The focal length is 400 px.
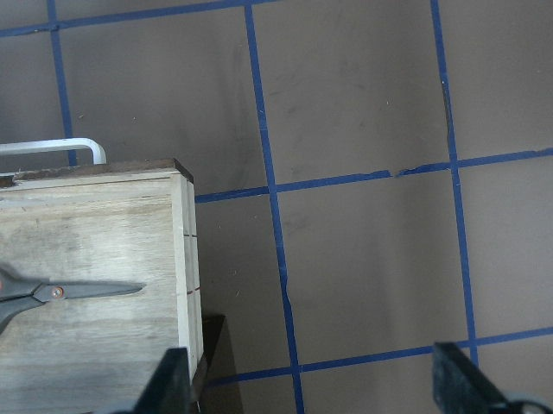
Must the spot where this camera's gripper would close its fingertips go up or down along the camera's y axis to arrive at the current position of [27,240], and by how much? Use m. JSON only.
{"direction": "up", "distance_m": 0.026}

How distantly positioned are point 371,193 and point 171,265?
26.6 cm

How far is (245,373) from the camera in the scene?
0.524 m

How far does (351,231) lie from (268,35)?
0.270 metres

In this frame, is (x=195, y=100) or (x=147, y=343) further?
(x=195, y=100)

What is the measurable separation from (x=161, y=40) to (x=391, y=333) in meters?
0.479

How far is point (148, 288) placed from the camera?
0.399 metres

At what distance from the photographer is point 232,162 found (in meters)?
0.510

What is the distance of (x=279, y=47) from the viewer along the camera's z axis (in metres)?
0.506

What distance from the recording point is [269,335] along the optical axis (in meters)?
0.522

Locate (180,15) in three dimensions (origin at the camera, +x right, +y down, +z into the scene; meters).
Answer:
(-0.121, -0.241, 0.499)

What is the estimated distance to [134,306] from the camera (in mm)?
397

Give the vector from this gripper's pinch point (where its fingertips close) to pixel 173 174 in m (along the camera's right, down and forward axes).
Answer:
(-0.107, -0.088, 0.203)

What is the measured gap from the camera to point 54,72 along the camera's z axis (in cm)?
49.8

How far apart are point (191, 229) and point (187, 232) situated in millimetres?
19

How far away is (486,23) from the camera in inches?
20.22

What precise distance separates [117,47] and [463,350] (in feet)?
1.951

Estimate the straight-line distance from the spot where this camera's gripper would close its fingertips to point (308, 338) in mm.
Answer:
382

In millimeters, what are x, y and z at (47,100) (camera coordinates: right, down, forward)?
(-287, -135, 499)

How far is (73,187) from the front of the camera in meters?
0.374

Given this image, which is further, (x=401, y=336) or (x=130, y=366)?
(x=401, y=336)

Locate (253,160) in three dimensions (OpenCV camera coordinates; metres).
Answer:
(-0.031, -0.061, 0.511)

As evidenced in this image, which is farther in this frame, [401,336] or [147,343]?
[401,336]

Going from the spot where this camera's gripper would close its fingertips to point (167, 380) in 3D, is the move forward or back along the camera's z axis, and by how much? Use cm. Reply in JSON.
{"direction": "back", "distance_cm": 3.9}
